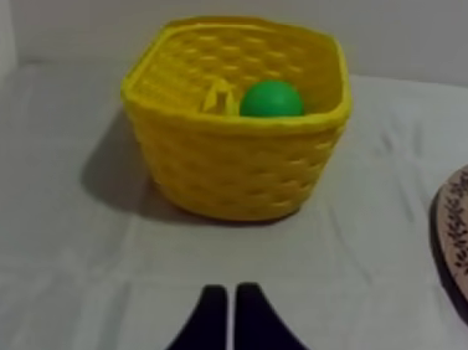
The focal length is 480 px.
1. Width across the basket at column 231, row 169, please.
17.0 centimeters
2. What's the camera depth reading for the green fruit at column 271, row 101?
47.9 centimeters
